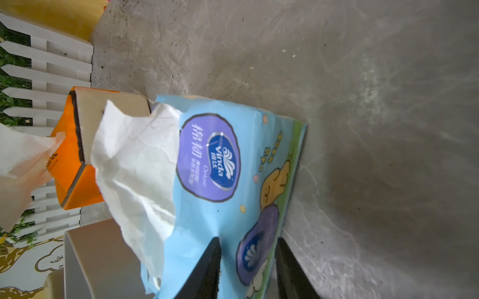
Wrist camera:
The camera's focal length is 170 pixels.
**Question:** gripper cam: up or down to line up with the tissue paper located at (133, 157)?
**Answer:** up

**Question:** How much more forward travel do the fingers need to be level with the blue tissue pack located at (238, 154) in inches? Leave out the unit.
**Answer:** 0.5

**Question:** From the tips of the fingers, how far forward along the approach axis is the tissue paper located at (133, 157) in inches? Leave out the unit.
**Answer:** 1.7

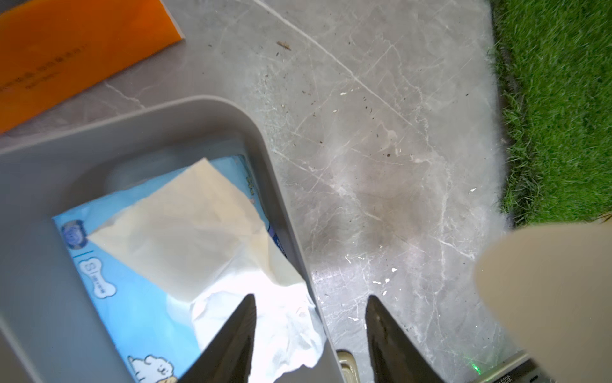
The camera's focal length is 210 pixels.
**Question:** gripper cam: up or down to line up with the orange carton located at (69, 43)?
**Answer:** up

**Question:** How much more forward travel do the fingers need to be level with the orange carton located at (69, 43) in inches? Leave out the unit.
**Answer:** 2.6

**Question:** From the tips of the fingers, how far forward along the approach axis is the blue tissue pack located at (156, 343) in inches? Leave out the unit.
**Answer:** 0.4

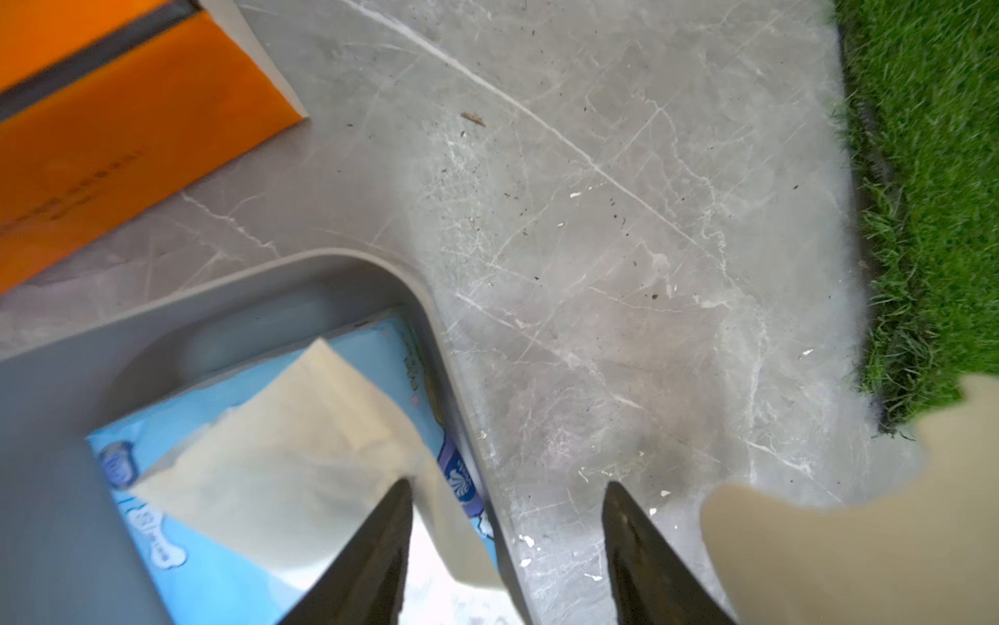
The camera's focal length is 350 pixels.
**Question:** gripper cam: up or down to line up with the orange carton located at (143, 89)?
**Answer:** up

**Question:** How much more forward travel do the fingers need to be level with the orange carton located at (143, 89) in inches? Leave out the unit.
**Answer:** 1.8

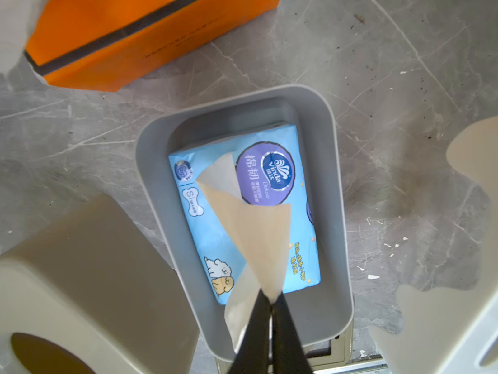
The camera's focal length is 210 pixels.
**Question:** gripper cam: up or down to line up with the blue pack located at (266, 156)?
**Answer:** up

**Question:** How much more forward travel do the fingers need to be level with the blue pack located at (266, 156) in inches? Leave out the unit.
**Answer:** 3.1

